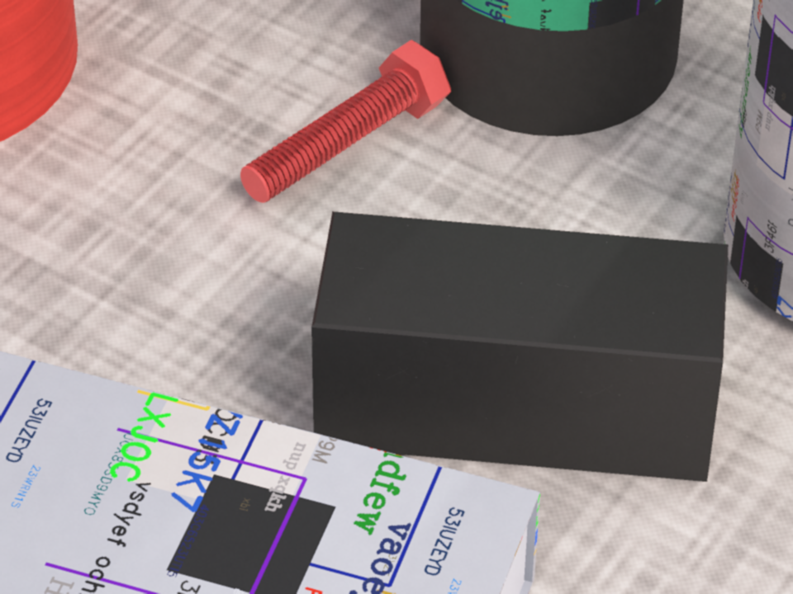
How far from the camera would you say the spot at pixel <472, 590> is, in millimetres? Digits only.
670
Report the point-to-point distance between the spot at pixel <656, 247> and the bolt at <351, 120>. Use millimetres. Digits only.
118
depth of the box at <519, 345>
Use millimetres. Digits only.
708
What depth would a depth sensor at the camera report for the spot at pixel <398, 14>, in millimetres? Digits only.
863
For this image, determine the depth of the spot at pixel <87, 304>. Use millimetres. Digits only.
780
How far away from the viewer does the bolt at <351, 120> sit, in millimetres? Digits only.
810
In three-dimensional space, how far apart are the spot at pixel <328, 501> and the spot at pixel <398, 14>, in millimetres? Digits only.
220
